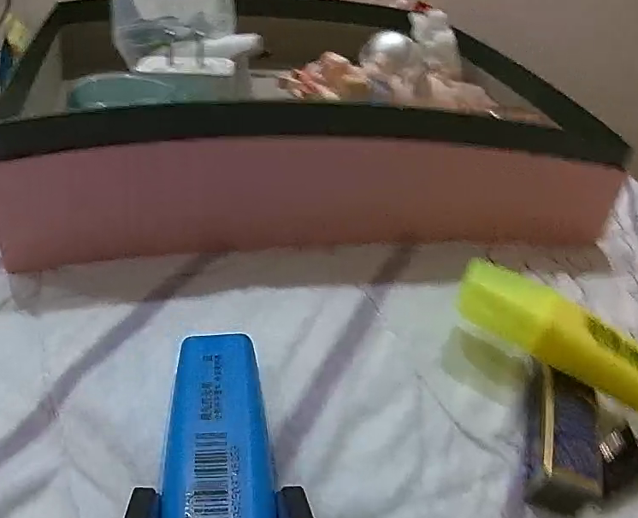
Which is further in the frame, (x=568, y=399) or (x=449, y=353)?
(x=449, y=353)

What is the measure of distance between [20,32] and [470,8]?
3.904 feet

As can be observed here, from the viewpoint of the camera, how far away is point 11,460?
0.107 metres

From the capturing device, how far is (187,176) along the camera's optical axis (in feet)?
0.554

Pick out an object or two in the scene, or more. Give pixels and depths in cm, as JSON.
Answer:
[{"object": "long blue case", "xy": [215, 404], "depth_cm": 11.9}, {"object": "pink box", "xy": [292, 208], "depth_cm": 18.9}]

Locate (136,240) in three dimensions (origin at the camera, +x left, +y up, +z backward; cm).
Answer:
(6.3, 0.8, -17.6)

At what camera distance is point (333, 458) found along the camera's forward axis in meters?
0.127

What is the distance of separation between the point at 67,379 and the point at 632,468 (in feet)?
0.564

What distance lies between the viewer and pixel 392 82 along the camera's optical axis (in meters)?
0.249

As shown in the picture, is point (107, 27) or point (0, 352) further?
point (107, 27)

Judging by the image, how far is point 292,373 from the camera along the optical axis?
5.81 inches

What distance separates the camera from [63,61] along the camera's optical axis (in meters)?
0.310

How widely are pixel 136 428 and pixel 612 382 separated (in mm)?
142

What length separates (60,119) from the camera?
0.473 feet

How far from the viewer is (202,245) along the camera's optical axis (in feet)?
0.610

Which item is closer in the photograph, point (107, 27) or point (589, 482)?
point (589, 482)

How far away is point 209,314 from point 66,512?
0.250 ft

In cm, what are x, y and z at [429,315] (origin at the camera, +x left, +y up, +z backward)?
(-3.9, -1.8, -17.9)
